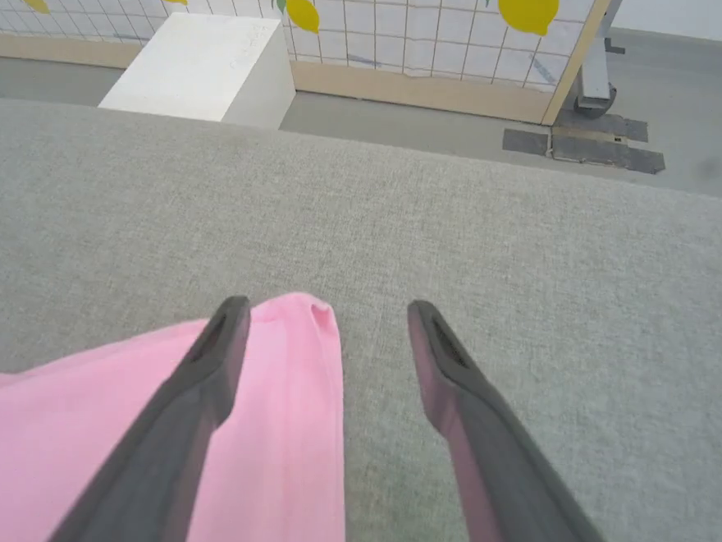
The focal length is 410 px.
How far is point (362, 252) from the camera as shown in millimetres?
203

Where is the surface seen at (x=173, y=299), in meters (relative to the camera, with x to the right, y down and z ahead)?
(-0.090, 0.014, 0.187)

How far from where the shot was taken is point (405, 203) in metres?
0.220

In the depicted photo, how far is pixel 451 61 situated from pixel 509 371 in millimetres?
620

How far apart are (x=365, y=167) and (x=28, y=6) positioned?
0.991 meters

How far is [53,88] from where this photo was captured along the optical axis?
824 mm

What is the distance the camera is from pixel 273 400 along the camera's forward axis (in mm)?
158

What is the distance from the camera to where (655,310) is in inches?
7.44

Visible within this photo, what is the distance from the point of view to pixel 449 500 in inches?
5.88

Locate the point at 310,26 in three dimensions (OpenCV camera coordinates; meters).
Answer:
(-0.082, -0.406, 0.663)

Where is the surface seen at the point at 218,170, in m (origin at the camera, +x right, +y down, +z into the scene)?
(-0.084, -0.060, 0.234)

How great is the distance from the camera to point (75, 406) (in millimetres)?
146

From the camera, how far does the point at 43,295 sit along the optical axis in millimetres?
189

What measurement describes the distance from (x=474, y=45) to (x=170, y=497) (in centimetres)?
71.1

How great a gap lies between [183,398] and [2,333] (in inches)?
7.05

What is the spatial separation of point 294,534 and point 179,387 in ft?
0.311

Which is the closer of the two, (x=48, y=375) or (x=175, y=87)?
(x=48, y=375)

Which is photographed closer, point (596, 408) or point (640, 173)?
point (596, 408)

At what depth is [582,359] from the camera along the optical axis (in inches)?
6.94

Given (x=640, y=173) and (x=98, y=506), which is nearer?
(x=98, y=506)

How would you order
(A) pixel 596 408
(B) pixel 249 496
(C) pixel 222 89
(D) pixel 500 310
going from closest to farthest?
(B) pixel 249 496
(A) pixel 596 408
(D) pixel 500 310
(C) pixel 222 89

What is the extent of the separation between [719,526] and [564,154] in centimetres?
66.3

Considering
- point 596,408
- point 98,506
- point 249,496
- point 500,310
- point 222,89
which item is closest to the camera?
point 98,506
